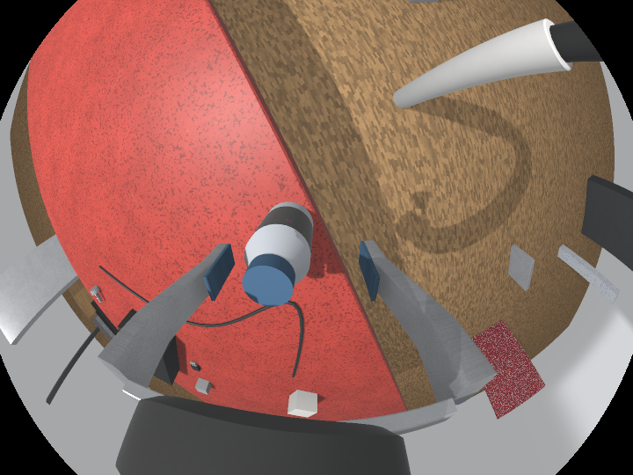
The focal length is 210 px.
Can you estimate how far the bottle at (278, 254) is from the block at (203, 386)?
1) 1495 mm
2) 476 mm
3) 843 mm
4) 2650 mm
2
Can you estimate how far the plug at (195, 366) is from the bolt at (94, 291)?
1) 503 mm
2) 275 mm
2
Can you estimate how far point (349, 149) is from the cube at (302, 404)?
1) 531 mm
2) 905 mm
3) 311 mm
2
Can you estimate how far point (170, 60) is from point (542, 284)?
1) 651 mm
2) 2808 mm
3) 1353 mm
4) 314 mm
2
